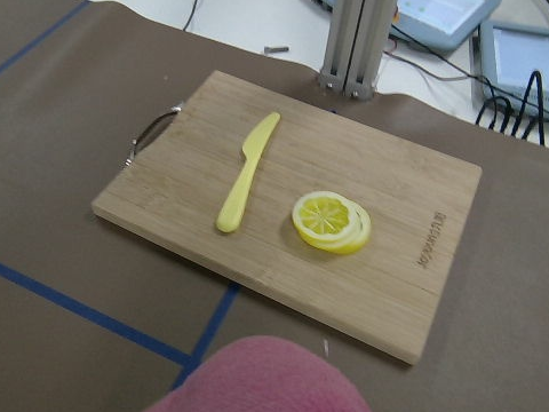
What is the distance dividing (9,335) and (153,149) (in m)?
0.223

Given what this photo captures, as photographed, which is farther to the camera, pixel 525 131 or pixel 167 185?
pixel 525 131

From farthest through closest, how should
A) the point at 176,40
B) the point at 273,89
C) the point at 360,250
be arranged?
1. the point at 176,40
2. the point at 273,89
3. the point at 360,250

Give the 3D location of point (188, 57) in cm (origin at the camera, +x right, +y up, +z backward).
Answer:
(-11.0, 18.9, -66.9)

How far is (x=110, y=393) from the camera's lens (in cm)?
41.0

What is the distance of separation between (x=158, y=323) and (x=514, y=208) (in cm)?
37.2

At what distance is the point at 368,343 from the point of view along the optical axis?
44.8 cm

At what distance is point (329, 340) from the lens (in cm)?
45.0

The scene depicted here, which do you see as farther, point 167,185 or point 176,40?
point 176,40

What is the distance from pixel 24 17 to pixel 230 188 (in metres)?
0.415

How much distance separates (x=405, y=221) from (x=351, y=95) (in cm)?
19.4

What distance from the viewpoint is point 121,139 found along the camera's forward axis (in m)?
0.575

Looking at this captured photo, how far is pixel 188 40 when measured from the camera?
69.1 cm

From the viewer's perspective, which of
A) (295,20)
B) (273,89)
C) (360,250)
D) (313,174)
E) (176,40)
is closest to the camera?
(360,250)

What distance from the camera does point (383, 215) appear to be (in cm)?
51.6

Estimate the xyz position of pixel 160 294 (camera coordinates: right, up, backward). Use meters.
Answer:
(-0.100, -0.078, -0.465)

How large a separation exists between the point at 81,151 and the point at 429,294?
1.244ft

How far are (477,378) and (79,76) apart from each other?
53.8 cm

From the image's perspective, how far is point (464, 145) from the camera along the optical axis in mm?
600

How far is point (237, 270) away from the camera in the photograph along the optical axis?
0.468m

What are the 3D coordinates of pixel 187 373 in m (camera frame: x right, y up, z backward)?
(-0.070, -0.134, -0.424)

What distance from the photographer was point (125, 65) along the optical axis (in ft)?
2.139

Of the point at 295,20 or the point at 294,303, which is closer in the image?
the point at 294,303
